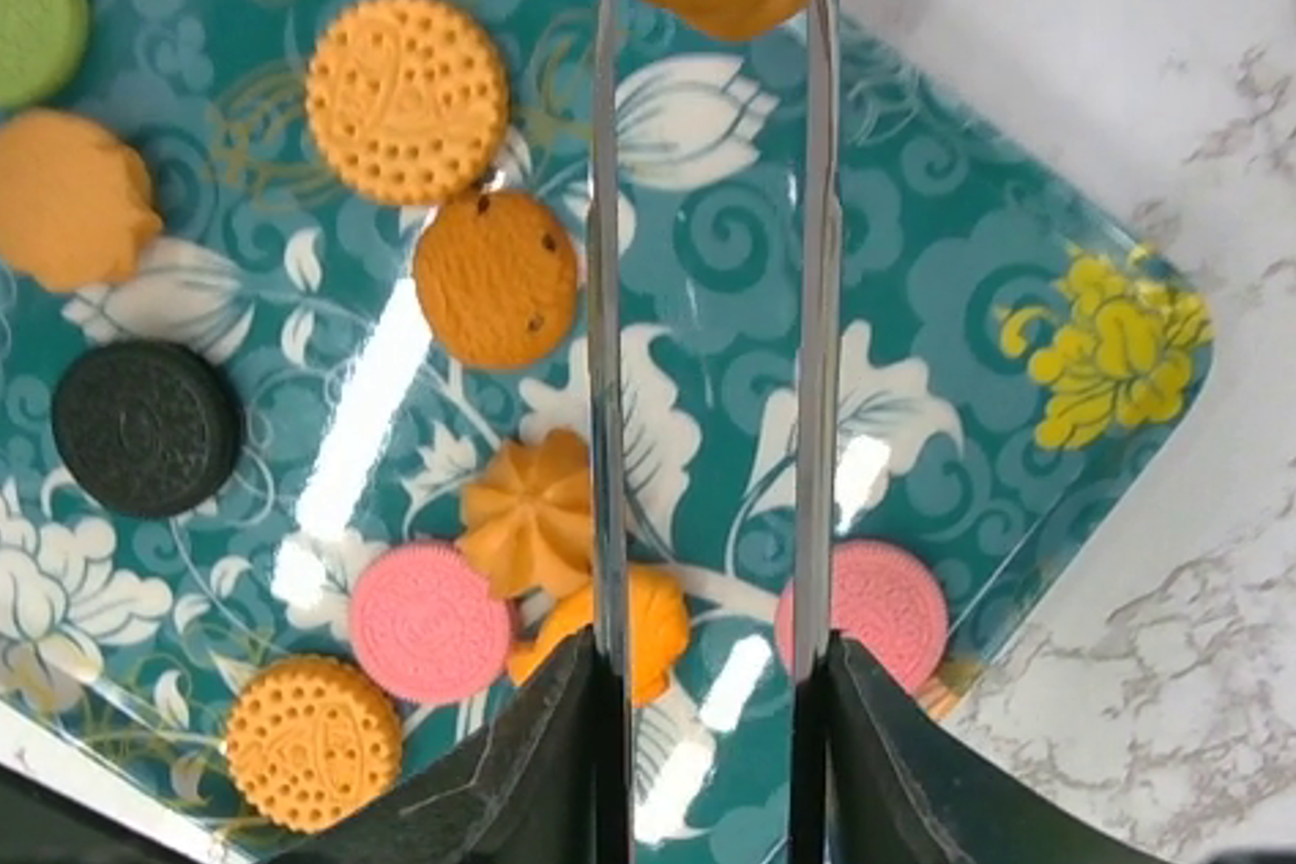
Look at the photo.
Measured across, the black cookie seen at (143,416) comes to 0.05 m.
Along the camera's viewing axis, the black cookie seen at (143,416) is 0.26 m out.
